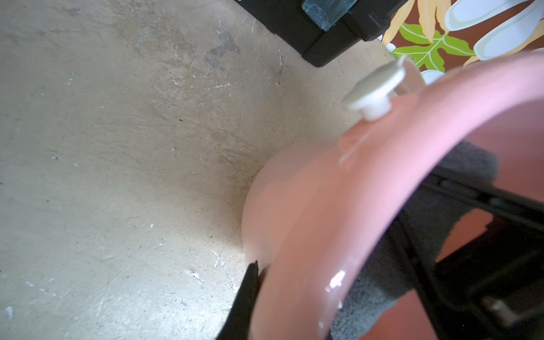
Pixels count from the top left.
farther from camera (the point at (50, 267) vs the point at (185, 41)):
The point at (185, 41)
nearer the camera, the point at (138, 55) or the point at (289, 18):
The point at (138, 55)
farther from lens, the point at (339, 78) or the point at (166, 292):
The point at (339, 78)
